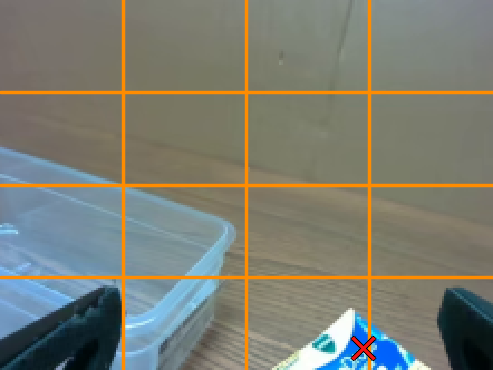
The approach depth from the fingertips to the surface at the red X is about 4.8 inches.
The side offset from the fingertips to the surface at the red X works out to 2.8 inches to the right.
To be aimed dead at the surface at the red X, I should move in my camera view down.
